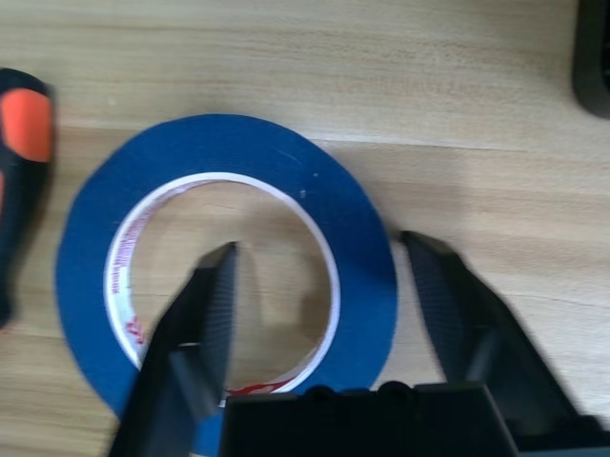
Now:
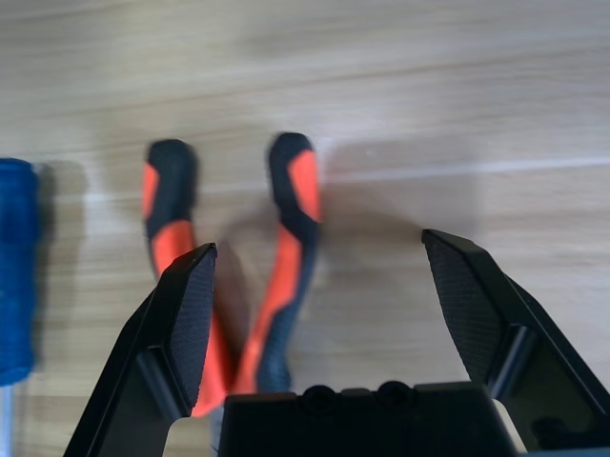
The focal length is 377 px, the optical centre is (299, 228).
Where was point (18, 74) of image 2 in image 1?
out of view
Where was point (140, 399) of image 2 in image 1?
on the gripper
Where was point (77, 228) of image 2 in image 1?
out of view
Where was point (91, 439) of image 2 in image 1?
on the gripper
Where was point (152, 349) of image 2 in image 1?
on the gripper
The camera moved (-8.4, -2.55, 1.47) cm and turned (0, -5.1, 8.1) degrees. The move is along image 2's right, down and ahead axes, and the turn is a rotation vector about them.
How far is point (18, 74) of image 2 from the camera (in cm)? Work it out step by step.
Match in image 1: out of view, so can't triangulate
Depth ≈ 14.8 cm
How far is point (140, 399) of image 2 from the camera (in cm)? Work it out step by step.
Match in image 1: it moves with the camera, so can't triangulate
Depth ≈ 7.5 cm
